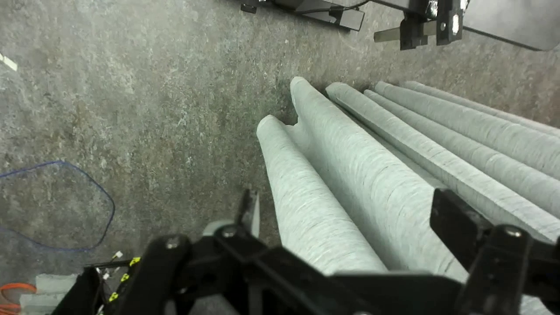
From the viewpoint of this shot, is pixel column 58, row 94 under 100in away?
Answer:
yep
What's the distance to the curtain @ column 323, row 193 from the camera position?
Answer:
I'd estimate 20.5in.
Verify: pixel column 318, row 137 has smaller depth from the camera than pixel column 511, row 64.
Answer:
yep
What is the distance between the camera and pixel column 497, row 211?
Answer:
That's 16.6in.
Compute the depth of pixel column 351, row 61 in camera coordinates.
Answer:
Depth: 52.4in.
